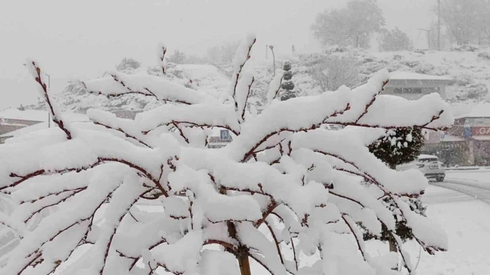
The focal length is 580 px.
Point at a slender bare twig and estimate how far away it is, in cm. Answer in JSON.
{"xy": [50, 104], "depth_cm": 260.3}
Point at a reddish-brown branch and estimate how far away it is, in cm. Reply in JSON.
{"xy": [290, 130], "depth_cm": 280.2}
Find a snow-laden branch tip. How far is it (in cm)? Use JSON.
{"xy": [48, 98], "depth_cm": 259.1}
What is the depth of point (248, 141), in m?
3.027
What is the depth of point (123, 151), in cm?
279.3
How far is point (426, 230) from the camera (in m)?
3.087
